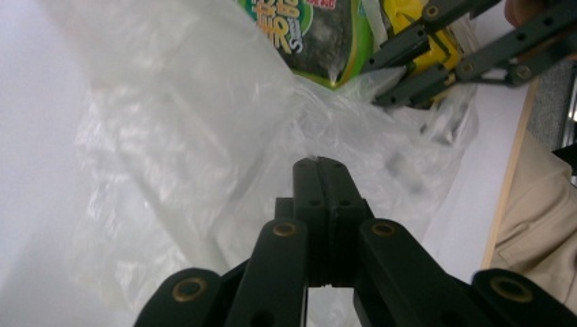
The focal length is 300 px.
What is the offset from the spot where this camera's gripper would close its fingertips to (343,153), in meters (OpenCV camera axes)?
(0.025, -0.014, 0.075)

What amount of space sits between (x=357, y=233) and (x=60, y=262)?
0.175m

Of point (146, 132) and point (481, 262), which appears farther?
point (481, 262)

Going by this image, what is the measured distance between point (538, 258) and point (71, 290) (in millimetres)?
439

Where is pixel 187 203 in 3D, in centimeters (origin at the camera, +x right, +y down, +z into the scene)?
(-6.2, 2.4, 18.0)

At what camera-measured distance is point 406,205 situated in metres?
0.207

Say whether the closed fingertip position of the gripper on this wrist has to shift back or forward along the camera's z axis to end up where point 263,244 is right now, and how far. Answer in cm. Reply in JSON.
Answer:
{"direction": "back", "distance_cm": 4.5}

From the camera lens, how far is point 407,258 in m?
0.061

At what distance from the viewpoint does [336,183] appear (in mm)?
94

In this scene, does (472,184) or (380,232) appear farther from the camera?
(472,184)

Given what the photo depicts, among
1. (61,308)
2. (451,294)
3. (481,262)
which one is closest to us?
(451,294)

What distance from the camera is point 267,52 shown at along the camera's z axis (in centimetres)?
19.1

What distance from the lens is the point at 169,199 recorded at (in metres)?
0.179

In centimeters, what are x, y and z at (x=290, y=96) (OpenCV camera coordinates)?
(0.1, -4.2, 18.5)

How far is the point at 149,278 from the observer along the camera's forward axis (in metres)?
0.171

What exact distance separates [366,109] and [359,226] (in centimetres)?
12.9

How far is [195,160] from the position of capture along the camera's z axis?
183 millimetres

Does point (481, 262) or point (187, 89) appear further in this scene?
point (481, 262)

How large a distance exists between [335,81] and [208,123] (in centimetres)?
8.8

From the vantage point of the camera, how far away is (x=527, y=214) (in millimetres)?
337

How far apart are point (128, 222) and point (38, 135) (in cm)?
7.2

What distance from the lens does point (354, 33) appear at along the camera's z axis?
0.202 m

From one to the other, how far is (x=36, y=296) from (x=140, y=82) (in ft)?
0.439

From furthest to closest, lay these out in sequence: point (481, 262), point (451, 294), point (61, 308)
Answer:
point (481, 262)
point (61, 308)
point (451, 294)

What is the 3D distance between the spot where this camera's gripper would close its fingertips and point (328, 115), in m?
0.081

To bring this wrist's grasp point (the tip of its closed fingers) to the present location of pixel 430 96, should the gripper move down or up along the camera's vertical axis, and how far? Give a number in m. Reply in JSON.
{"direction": "up", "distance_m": 0.048}

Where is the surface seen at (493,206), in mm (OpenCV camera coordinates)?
(157, 33, 224)
